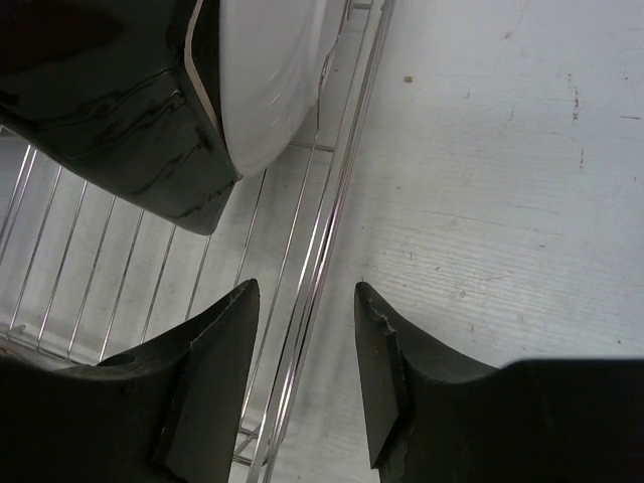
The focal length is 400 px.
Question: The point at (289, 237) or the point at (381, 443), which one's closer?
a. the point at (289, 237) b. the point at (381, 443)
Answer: b. the point at (381, 443)

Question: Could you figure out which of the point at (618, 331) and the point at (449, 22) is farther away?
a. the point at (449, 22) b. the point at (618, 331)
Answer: a. the point at (449, 22)

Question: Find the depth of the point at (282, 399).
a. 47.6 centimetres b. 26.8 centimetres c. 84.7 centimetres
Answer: b. 26.8 centimetres

